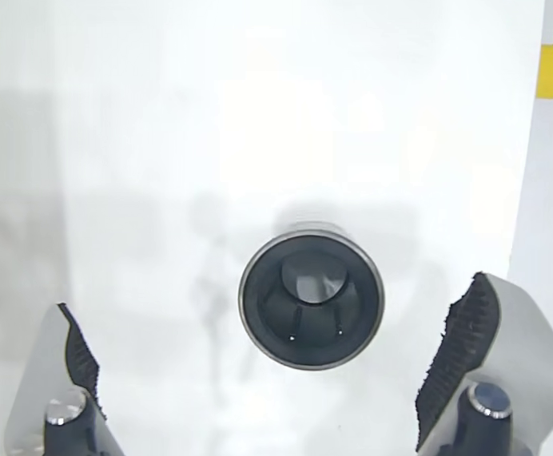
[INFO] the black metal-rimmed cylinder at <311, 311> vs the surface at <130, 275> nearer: black metal-rimmed cylinder at <311, 311>
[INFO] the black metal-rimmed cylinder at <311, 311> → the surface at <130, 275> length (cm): 12
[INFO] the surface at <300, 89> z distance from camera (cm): 19
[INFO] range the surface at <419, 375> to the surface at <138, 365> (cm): 16
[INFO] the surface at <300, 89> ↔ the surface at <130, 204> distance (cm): 11
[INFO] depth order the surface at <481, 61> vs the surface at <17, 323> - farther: surface at <17, 323>
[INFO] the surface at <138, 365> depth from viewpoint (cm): 22
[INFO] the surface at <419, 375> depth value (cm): 19
